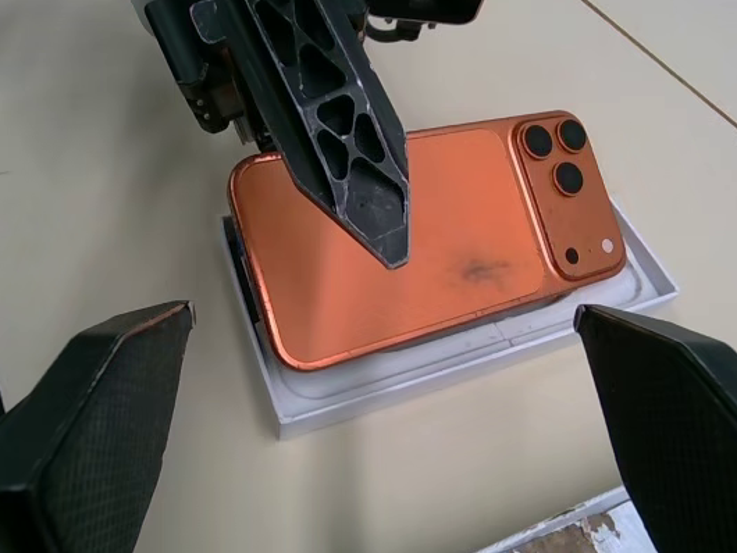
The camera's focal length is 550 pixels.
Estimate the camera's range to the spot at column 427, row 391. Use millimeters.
226mm

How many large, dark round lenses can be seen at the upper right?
Three

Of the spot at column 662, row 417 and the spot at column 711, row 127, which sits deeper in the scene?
the spot at column 711, row 127

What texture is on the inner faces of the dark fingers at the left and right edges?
A fine grid texture

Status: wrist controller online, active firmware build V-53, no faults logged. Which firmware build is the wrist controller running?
V-53

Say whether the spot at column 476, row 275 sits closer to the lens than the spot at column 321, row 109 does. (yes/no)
no

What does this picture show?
An orange smartphone lies face down on a shallow white box on a pale surface, with a black robotic arm or gripper reaching over it and two dark gripper fingers at the sides.

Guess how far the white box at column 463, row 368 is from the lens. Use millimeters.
230mm

